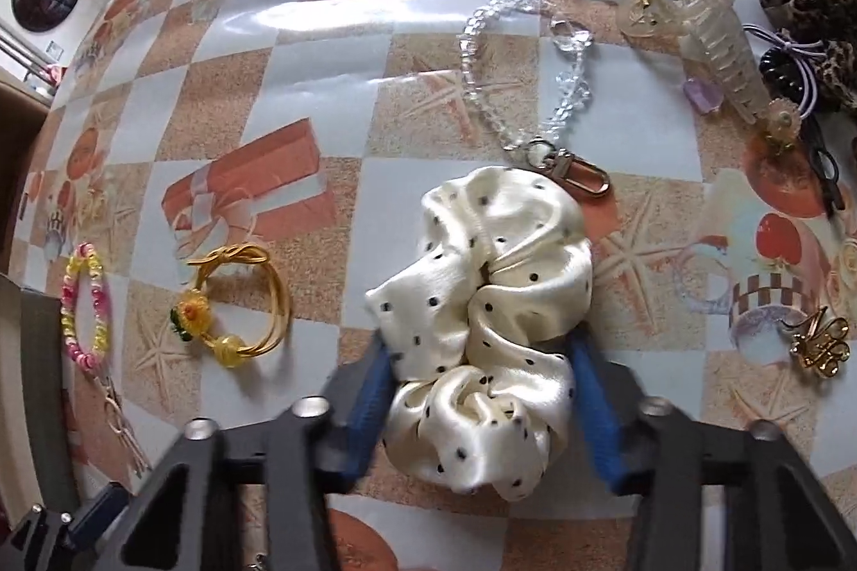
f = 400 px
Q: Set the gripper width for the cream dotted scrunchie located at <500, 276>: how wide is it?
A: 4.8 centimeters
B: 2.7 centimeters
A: A: 4.8 centimeters
